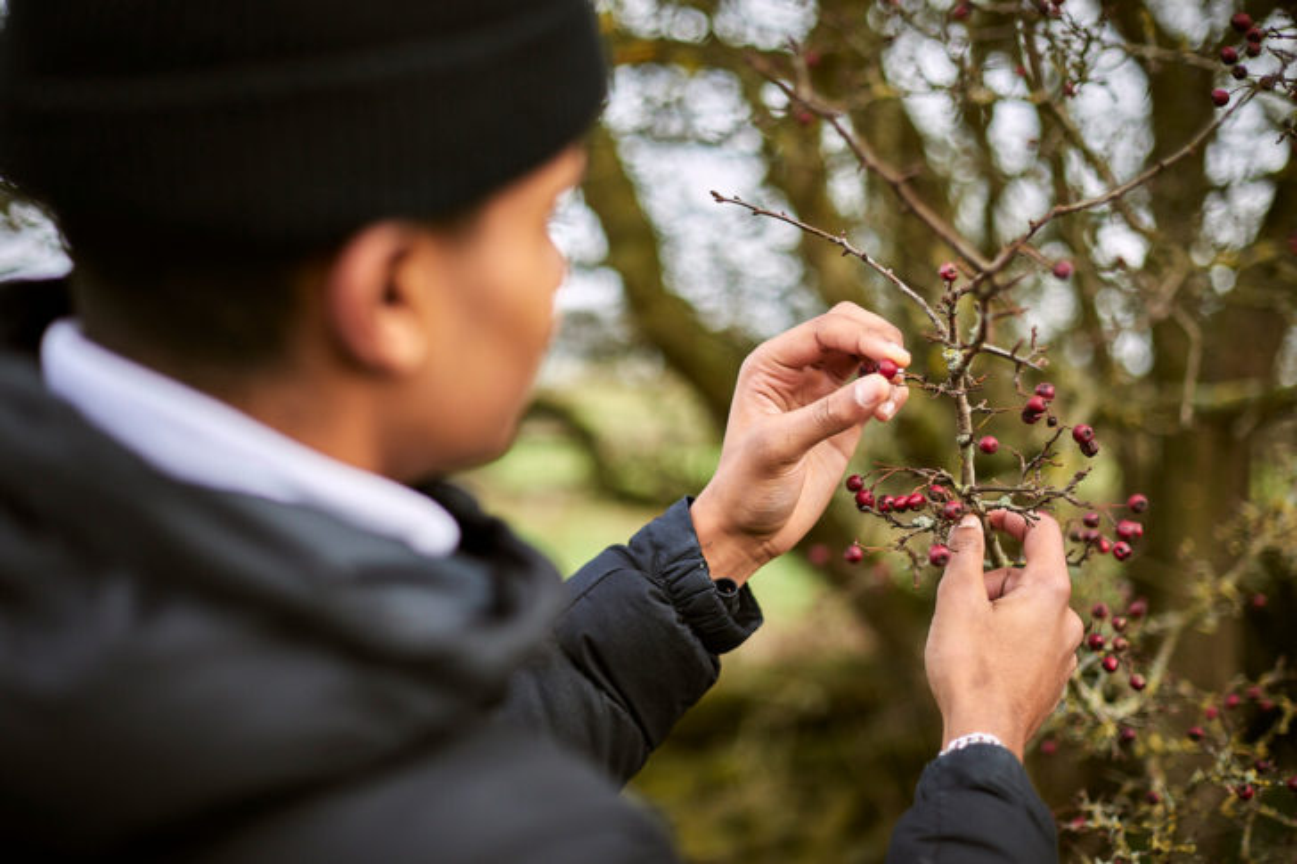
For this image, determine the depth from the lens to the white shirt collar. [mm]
Measured from the camera, the white shirt collar is 600 millimeters away.
